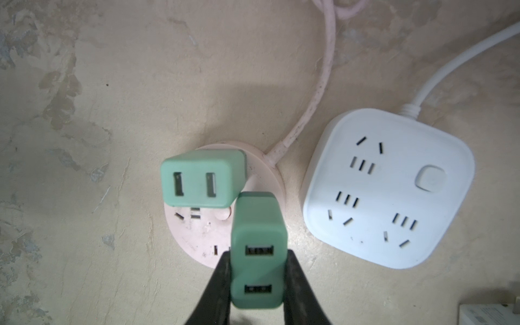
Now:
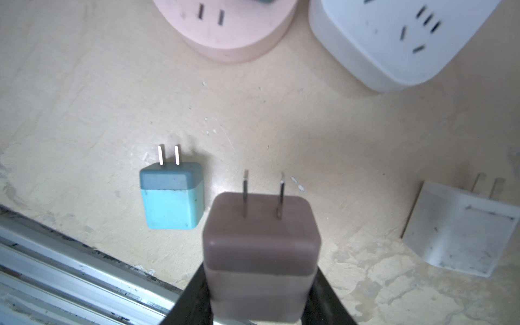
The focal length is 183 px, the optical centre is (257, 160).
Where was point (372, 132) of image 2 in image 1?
[390, 275]
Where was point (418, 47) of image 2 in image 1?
[403, 242]
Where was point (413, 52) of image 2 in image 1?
[401, 246]
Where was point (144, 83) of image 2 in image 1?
[194, 281]
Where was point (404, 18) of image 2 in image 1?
[382, 226]
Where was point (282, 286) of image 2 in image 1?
moved
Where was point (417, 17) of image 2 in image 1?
[393, 222]
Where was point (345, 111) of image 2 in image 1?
[358, 265]
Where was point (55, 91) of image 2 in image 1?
[139, 300]
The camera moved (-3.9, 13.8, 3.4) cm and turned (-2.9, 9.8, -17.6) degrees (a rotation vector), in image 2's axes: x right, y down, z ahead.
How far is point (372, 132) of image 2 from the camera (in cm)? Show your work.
In image 1: (390, 275)
Lens distortion: small, but non-square pixels can throw off triangulation
Depth ~ 15.2 cm
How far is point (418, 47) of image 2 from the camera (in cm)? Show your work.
In image 1: (403, 242)
Lens distortion: small, but non-square pixels can throw off triangulation
Depth ~ 11.2 cm
